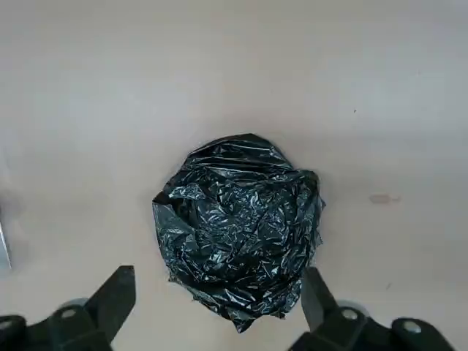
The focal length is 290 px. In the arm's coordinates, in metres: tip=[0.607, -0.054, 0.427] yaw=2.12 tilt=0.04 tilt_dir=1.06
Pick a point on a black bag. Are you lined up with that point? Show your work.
Black bag: at (238, 212)
Spot straight below the gripper: (230, 173)
Offset right in the picture ≈ 0.014 m
Offset up in the picture ≈ -0.082 m
Picture right, in the arm's axes = (cos(yaw), sin(yaw)) = (cos(2.12), sin(2.12)) = (-0.522, 0.853)
Picture up, in the arm's axes = (-sin(yaw), cos(yaw)) = (-0.853, -0.522)
Move = offset right × picture right + offset up × picture up = 0.014 × (-0.522, 0.853) + (-0.082) × (-0.853, -0.522) = (0.063, 0.055) m
New position = tip + move = (0.607, -0.054) + (0.063, 0.055) = (0.670, 0.001) m
Length of the move = √(0.063² + 0.055²) = 0.084 m
Lined up (within 0.02 m)? 0.084 ≥ 0.02, so no
